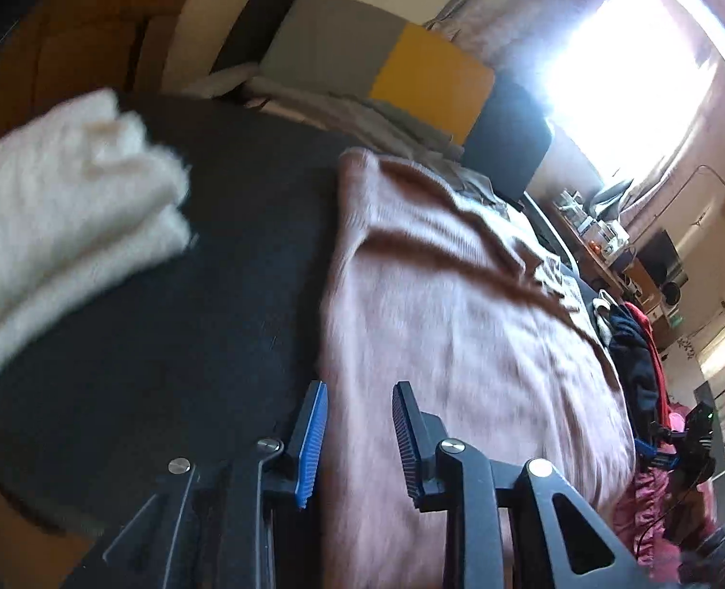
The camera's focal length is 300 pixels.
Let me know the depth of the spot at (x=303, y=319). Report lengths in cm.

19.5 centimetres or so.

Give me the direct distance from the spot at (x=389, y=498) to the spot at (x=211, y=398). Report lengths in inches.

4.3 inches

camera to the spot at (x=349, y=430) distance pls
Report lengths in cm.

I'd say 14.2 centimetres.

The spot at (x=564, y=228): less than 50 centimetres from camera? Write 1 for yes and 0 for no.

0

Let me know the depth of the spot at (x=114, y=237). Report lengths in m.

Estimated at 0.126 metres.

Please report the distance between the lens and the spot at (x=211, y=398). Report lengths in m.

The depth is 0.135 metres.

